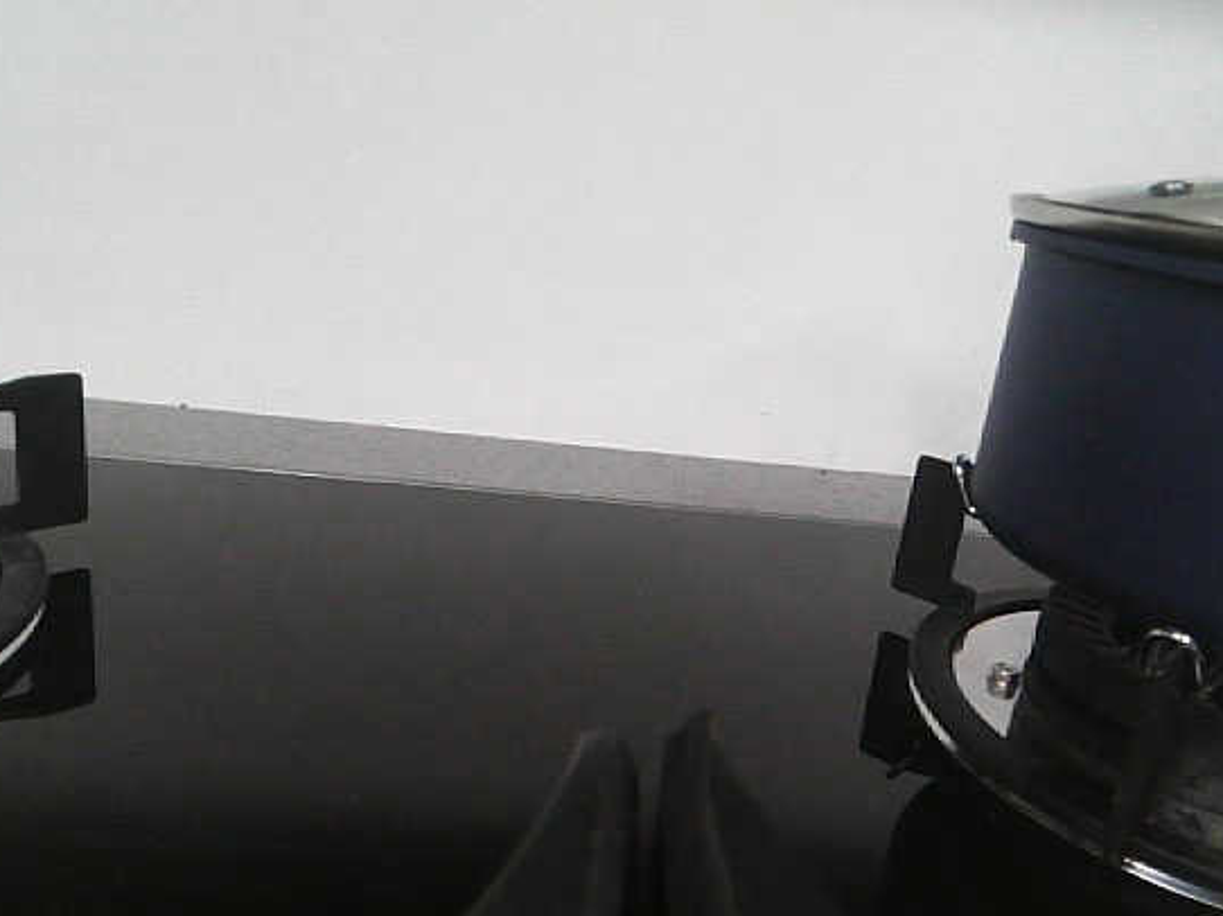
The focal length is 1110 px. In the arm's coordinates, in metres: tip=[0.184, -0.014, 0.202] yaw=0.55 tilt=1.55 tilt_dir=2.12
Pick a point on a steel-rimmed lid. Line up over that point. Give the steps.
Steel-rimmed lid: pixel (1194, 222)
Where the gripper would land: below the picture
Error right in the picture ≈ 0.116 m
Error up in the picture ≈ 0.152 m
Picture right, in the arm's axes = (cos(yaw), sin(yaw)) = (cos(0.55), sin(0.55)) = (0.853, 0.523)
Picture up, in the arm's axes = (-sin(yaw), cos(yaw)) = (-0.523, 0.853)
Move = error right * picture right + error up * picture up = 0.116 * (0.853, 0.523) + 0.152 * (-0.523, 0.853) = (0.019, 0.190) m
Goal = tip + move = (0.184, -0.014) + (0.019, 0.190) = (0.203, 0.176) m
Length of the move = sqrt(0.019^2 + 0.190^2) = 0.191 m
Lined up already (within 0.02 m)? 0.191 >= 0.02, so no
